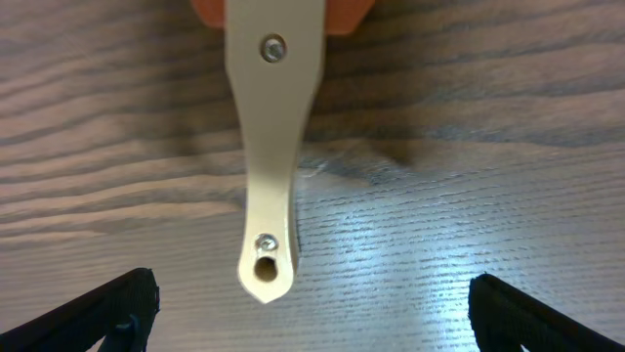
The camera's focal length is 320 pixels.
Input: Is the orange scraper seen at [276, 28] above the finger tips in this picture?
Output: yes
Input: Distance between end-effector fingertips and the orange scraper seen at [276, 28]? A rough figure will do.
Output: ~9 centimeters
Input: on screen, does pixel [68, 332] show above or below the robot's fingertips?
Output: below
